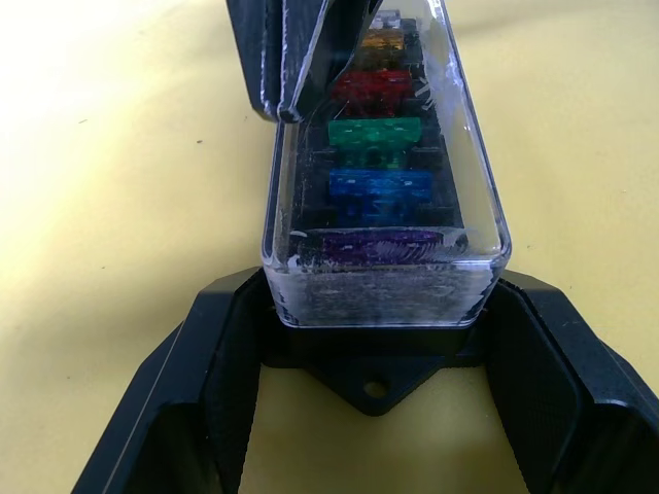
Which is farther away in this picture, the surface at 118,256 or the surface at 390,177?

the surface at 118,256

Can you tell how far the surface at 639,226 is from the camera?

4.2 in

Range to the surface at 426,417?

3.4 in

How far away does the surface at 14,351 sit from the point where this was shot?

4.1 in

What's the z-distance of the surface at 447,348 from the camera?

3.1 in

